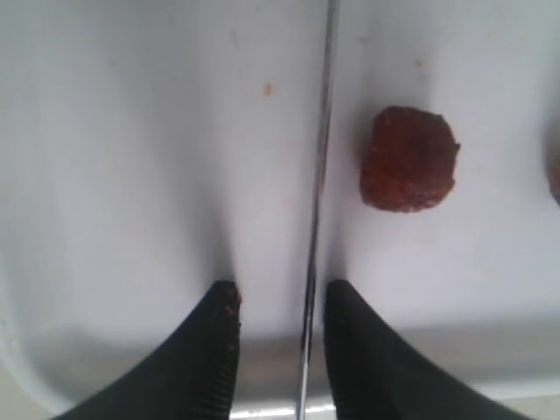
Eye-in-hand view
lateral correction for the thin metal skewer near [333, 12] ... right
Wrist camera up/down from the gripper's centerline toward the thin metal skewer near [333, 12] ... up
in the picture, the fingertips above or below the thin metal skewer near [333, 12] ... below
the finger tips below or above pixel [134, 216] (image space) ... below
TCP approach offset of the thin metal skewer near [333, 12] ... 1.2 centimeters
